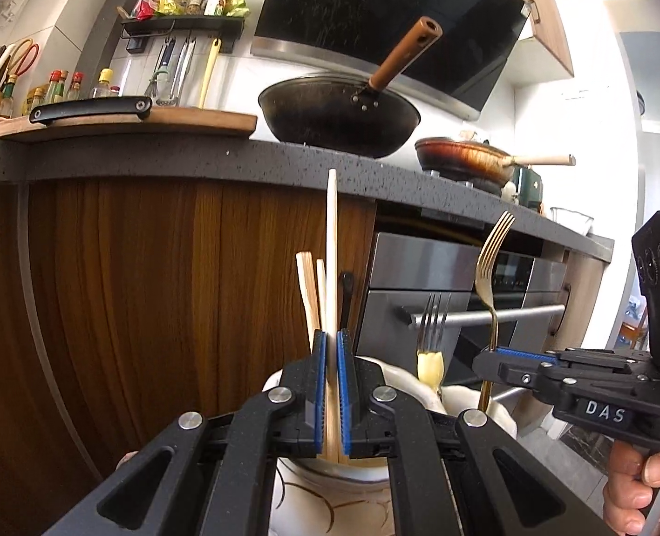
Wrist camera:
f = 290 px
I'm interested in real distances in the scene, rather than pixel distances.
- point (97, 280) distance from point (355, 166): 33.5 centimeters
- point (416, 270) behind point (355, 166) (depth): 9.6 centimeters
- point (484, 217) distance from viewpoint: 38.1 centimeters
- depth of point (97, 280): 26.0 centimeters
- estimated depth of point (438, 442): 6.4 centimeters
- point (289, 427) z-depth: 7.0 centimeters
